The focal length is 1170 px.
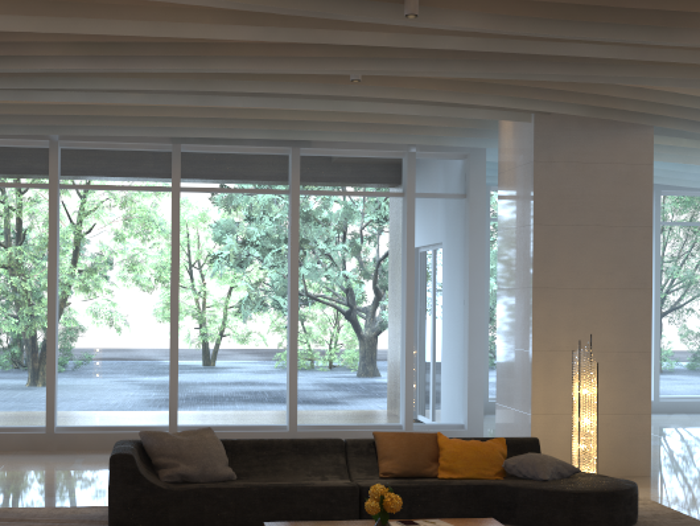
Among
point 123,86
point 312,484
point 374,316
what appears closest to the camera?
point 312,484

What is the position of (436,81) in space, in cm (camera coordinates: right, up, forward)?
(76, 159, 1029)

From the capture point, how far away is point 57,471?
11618 mm

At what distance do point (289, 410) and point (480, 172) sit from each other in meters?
3.62

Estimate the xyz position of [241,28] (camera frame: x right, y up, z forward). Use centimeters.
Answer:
(-74, 159, 800)

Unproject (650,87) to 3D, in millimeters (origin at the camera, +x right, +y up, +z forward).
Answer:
(2822, 1642, 11051)

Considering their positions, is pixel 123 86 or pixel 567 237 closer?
pixel 123 86

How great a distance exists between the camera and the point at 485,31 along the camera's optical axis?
771cm

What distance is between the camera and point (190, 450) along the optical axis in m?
9.17

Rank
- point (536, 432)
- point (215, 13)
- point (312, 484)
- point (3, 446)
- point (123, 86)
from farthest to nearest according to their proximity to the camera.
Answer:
point (3, 446)
point (536, 432)
point (123, 86)
point (312, 484)
point (215, 13)

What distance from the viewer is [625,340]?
1169cm

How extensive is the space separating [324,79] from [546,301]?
329 cm

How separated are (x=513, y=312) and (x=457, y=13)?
17.0 feet

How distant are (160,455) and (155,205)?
506 centimetres

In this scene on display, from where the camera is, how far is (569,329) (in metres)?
11.6

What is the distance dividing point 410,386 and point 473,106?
3935mm

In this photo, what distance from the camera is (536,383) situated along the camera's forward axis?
454 inches

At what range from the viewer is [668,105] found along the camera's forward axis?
11613 millimetres

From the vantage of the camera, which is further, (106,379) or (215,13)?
(106,379)

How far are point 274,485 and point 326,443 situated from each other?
2.89 feet

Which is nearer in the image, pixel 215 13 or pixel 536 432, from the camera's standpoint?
pixel 215 13

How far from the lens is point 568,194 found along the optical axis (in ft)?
38.2

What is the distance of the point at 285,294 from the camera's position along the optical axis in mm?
13849
